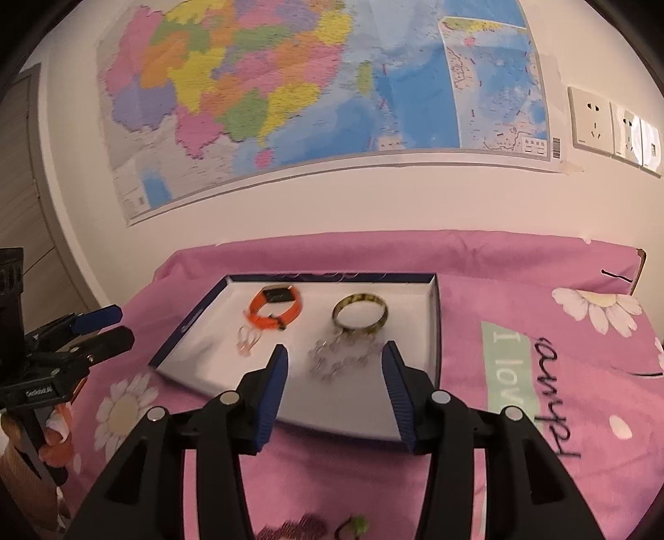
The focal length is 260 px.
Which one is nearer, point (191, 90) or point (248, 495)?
point (248, 495)

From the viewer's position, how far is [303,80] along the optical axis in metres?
0.252

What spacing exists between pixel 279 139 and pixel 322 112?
0.249ft

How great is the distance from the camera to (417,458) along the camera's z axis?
0.477 feet

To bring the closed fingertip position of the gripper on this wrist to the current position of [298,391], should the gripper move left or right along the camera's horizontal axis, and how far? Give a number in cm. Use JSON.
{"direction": "left", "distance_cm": 3.3}

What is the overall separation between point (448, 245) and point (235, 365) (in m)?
0.304

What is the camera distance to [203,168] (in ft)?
1.232

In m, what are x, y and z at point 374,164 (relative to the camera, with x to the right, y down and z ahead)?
(0.054, -0.162, 0.306)

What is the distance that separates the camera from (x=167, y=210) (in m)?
0.461

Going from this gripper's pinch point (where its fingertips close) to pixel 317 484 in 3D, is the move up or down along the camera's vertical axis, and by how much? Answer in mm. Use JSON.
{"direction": "down", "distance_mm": 106}

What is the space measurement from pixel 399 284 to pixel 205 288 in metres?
0.328

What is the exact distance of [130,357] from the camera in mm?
291

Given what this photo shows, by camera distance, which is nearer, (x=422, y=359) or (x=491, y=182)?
(x=422, y=359)

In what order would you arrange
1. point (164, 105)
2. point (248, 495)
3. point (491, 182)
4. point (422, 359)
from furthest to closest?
point (164, 105), point (491, 182), point (422, 359), point (248, 495)

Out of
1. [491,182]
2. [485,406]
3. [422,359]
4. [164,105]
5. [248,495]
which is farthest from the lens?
[164,105]

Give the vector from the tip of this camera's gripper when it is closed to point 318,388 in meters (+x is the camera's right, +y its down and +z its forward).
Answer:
(-0.014, 0.054, 0.086)

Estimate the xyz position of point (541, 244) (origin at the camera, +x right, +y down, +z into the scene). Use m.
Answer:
(0.293, -0.061, 0.267)

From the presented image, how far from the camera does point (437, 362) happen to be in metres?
0.187

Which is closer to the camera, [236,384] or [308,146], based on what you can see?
[236,384]

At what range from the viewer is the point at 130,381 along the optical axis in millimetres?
250

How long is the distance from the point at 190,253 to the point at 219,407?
1.668 ft

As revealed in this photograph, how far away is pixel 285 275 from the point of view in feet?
1.088

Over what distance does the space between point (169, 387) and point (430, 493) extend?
30.1 cm

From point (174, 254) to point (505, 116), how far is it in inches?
26.33

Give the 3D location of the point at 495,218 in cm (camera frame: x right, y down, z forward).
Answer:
(22.4, -9.5, 29.1)

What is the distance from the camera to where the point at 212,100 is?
29.2cm

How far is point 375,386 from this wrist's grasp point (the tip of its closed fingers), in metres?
0.097
